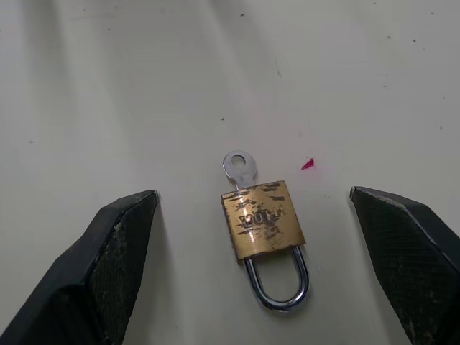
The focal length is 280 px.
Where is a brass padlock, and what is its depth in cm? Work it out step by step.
Position in the image: (261, 217)
Edges: (238, 150), (290, 309)
Size in pixels = sqrt((290 - 238)^2 + (309 - 150)^2) = 167 px
Real size ≈ 5.8 cm
Distance = focal length * real size / size in pixels = 280 * 5.8 / 167 = 9.7 cm
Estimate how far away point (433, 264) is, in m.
0.062
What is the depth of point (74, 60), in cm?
13.1
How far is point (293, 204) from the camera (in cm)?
10.5
